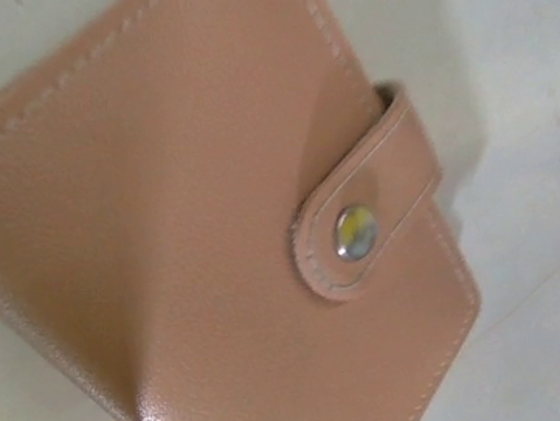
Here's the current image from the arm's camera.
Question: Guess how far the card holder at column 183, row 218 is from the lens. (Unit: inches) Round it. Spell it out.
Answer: four inches

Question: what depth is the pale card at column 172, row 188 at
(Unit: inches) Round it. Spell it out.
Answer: pale card not found

